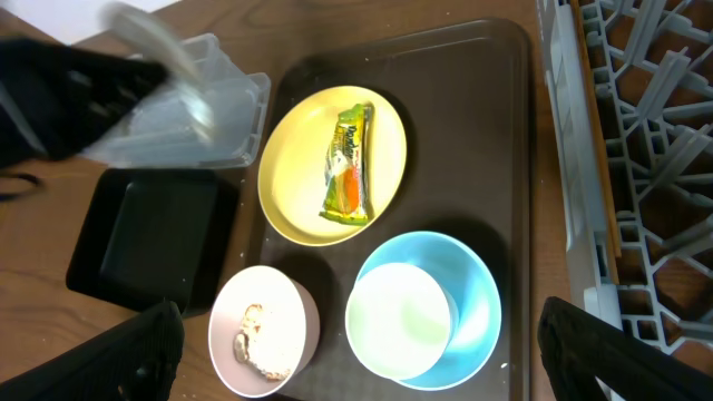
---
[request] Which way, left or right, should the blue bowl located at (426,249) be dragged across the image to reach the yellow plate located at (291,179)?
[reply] left
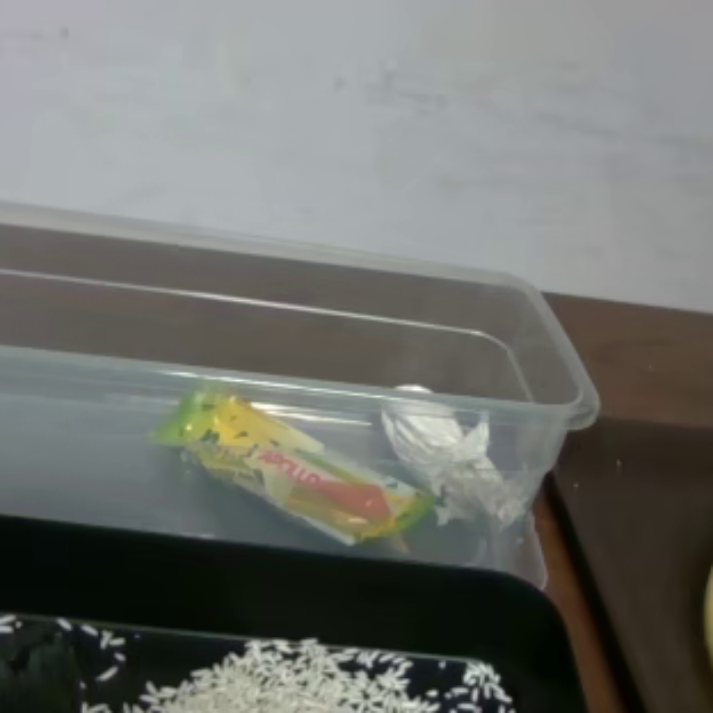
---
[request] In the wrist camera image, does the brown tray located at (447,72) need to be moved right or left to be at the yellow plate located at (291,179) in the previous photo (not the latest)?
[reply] left
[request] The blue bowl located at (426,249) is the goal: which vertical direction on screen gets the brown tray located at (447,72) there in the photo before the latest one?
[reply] down
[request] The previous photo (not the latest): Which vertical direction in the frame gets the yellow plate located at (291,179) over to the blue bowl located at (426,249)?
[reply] down
